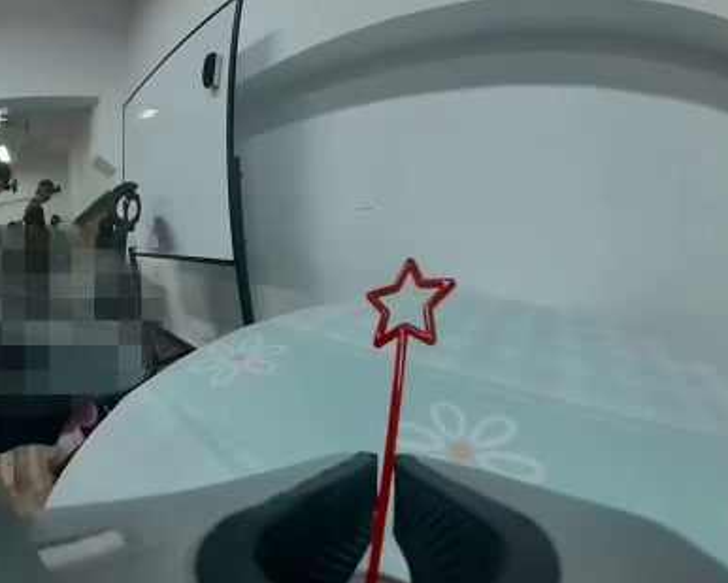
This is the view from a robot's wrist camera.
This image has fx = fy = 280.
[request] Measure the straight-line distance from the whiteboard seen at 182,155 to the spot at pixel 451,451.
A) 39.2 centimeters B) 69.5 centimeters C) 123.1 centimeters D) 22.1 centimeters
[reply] C) 123.1 centimeters
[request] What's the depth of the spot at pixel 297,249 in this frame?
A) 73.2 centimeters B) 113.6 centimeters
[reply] B) 113.6 centimeters
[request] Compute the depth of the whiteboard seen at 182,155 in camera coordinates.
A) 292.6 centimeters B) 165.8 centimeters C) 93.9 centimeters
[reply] C) 93.9 centimeters
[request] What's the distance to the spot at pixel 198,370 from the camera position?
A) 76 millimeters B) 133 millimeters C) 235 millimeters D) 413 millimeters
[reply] D) 413 millimeters
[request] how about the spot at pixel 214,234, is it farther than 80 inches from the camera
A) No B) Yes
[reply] A) No
